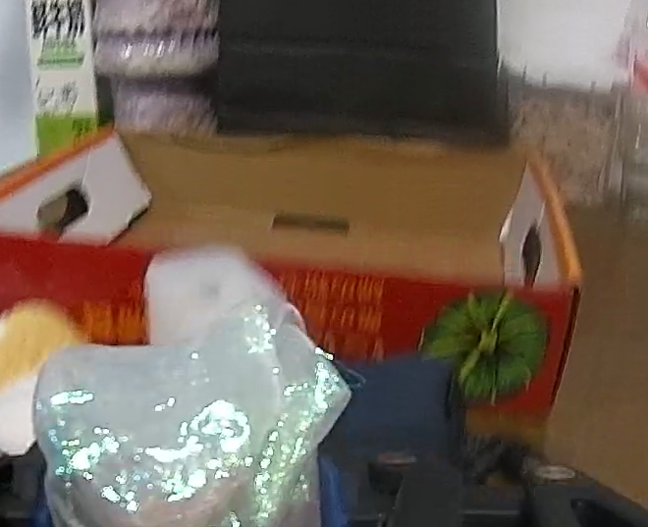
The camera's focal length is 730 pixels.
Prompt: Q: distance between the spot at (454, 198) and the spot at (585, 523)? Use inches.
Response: about 18 in

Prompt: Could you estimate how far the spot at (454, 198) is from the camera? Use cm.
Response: about 53 cm

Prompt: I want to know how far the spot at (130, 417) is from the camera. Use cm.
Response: about 12 cm

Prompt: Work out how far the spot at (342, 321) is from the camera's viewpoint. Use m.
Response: about 0.34 m

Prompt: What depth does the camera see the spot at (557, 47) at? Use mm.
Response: about 684 mm

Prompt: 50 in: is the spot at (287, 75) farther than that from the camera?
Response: no

